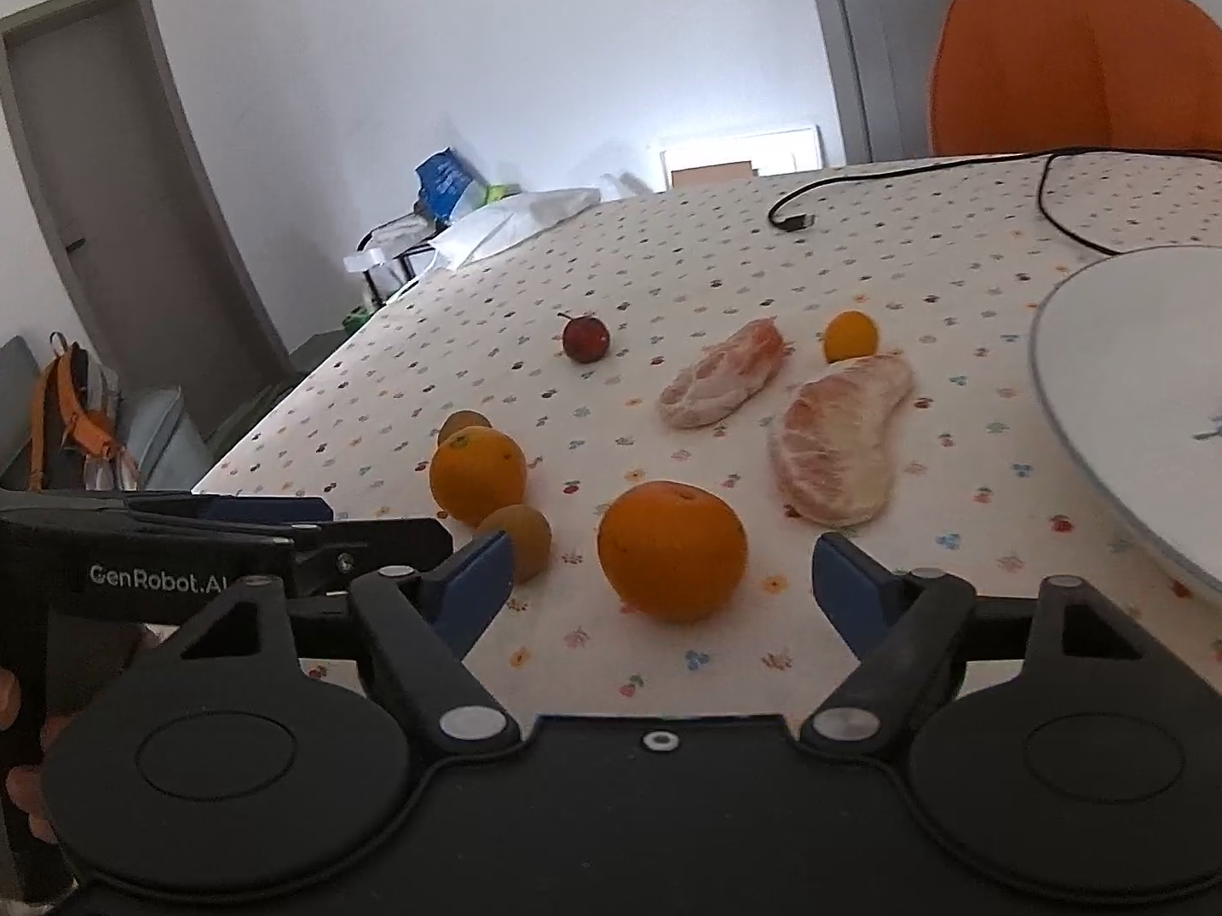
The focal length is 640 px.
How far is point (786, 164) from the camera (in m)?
1.680
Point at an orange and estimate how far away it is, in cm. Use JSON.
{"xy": [669, 542], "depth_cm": 16.6}
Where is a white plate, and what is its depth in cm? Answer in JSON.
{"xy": [1143, 346], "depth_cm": 19.6}
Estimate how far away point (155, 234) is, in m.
1.893
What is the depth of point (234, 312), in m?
2.268
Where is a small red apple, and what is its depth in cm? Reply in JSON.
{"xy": [584, 335], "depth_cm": 32.4}
